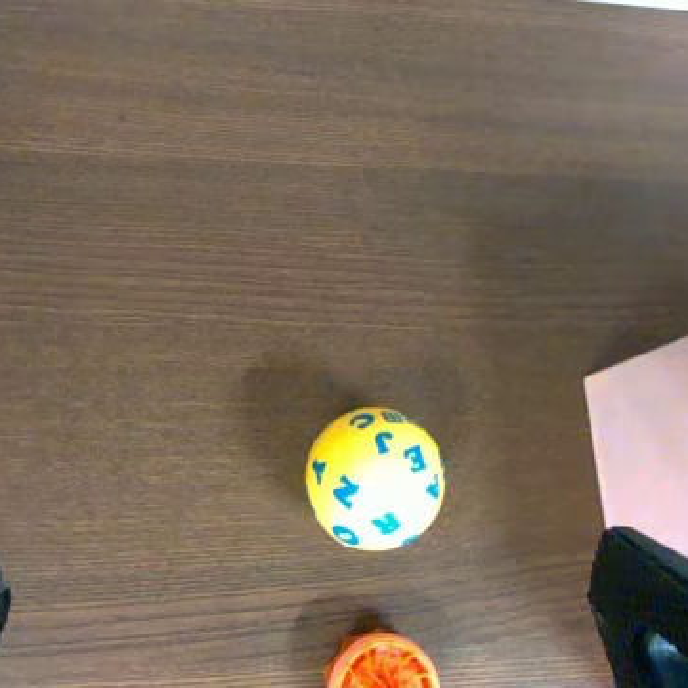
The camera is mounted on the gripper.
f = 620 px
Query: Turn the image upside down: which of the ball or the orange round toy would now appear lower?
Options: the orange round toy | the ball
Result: the ball
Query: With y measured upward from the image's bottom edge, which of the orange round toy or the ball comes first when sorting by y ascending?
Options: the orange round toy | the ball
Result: the orange round toy
